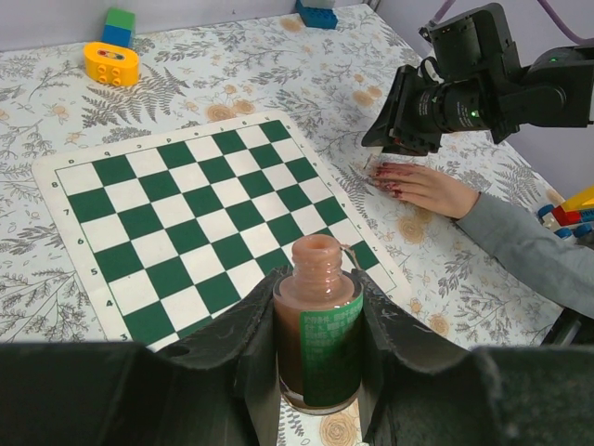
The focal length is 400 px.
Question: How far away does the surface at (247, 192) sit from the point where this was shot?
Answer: 20.1 inches

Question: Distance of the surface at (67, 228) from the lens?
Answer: 16.5 inches

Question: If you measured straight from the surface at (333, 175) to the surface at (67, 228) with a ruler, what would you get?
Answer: 13.1 inches

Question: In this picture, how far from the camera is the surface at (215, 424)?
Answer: 2.3 inches

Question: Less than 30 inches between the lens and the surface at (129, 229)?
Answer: yes

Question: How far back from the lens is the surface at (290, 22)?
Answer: 29.5 inches

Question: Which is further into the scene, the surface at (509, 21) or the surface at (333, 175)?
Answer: the surface at (509, 21)

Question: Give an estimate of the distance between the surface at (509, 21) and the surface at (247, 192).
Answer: 23.4 inches

